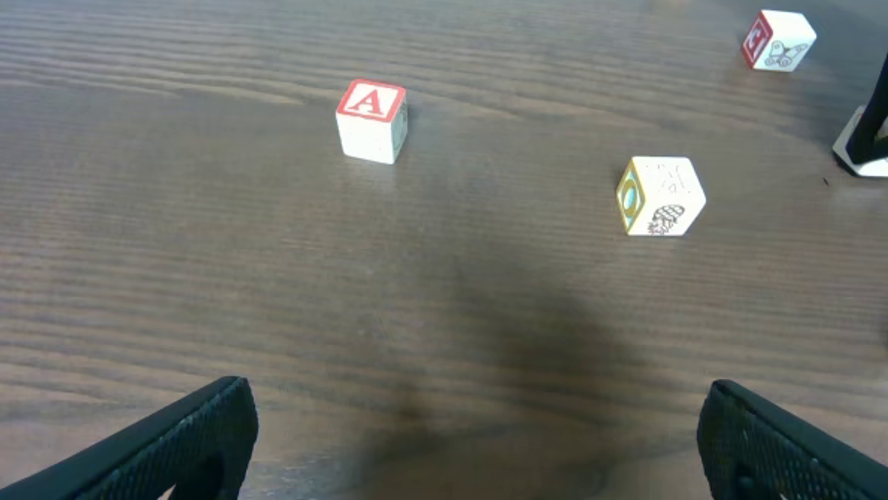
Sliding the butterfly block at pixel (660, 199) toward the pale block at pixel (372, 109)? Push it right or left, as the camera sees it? Left
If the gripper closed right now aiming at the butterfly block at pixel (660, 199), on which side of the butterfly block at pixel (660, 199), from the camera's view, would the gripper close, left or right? Left
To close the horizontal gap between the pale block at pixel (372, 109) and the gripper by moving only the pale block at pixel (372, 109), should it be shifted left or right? Right
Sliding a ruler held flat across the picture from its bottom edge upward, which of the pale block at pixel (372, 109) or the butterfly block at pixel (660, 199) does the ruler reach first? The butterfly block
